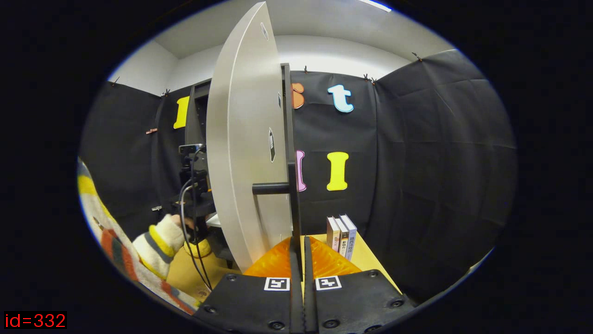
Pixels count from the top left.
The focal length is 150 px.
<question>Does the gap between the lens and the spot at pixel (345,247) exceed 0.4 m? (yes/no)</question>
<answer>yes</answer>
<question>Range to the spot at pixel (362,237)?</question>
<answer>around 1.10 m</answer>
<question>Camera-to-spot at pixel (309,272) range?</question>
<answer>around 0.07 m</answer>
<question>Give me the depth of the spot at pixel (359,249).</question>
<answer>around 0.63 m</answer>
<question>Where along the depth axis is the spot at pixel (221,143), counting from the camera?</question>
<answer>around 0.08 m</answer>
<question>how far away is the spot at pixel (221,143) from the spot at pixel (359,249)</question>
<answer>around 0.82 m</answer>
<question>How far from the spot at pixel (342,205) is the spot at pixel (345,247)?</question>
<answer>around 0.54 m</answer>
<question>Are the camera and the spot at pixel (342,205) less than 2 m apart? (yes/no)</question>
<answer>yes</answer>
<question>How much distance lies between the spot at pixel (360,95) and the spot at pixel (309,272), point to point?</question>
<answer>around 1.28 m</answer>
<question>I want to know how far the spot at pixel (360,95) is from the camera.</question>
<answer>around 0.98 m</answer>
